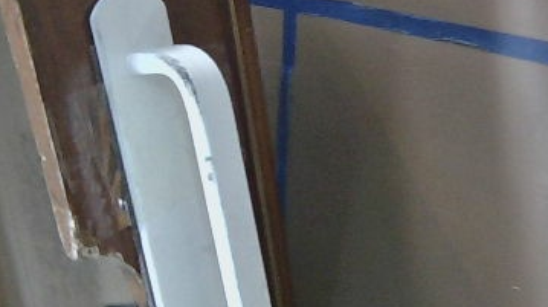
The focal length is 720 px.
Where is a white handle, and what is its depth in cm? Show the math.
Location: (167, 89)
Endpoints: (145, 256), (255, 231)
Span in pixels = sqrt((255 - 145)**2 + (256 - 231)**2) = 113 px
Real span ~ 3.8 cm
Distance from the camera = focal length * real span / span in pixels = 720 * 3.8 / 113 = 24.2 cm
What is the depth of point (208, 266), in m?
0.25
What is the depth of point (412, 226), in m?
0.37
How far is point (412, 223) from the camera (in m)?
0.37
